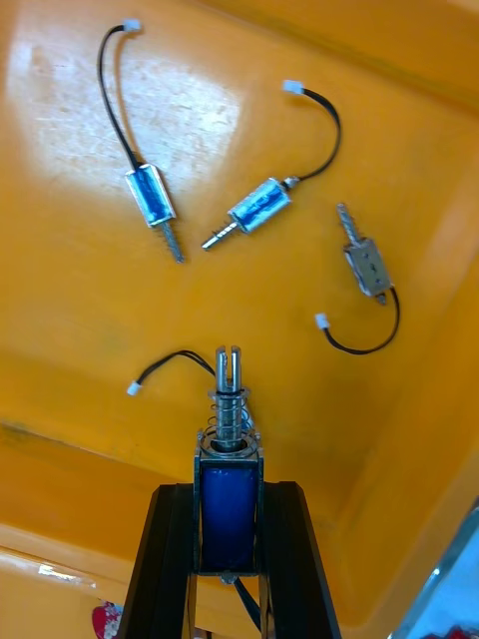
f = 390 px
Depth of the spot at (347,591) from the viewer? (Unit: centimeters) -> 22.7 centimeters
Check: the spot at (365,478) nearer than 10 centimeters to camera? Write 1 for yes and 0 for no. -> 0
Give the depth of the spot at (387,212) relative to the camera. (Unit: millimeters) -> 216 millimeters
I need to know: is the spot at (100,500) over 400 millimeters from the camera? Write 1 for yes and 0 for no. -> 0
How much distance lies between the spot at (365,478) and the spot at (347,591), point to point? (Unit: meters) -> 0.064 meters
